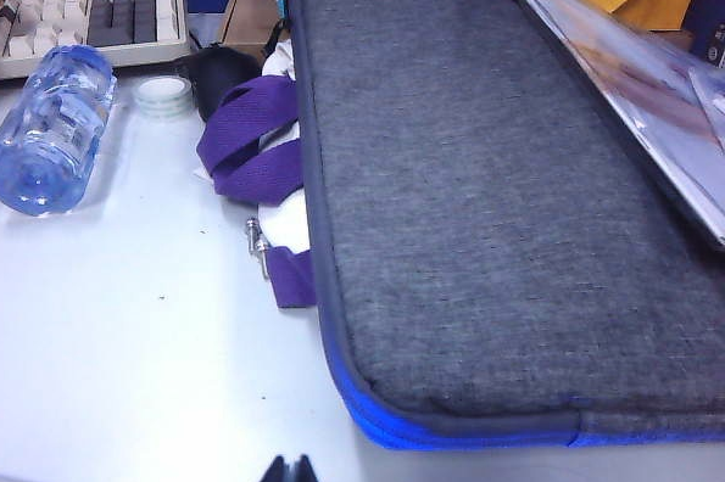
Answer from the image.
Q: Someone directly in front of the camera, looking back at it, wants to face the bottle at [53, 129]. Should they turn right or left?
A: Right
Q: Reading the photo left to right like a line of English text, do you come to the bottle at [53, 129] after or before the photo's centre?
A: Before
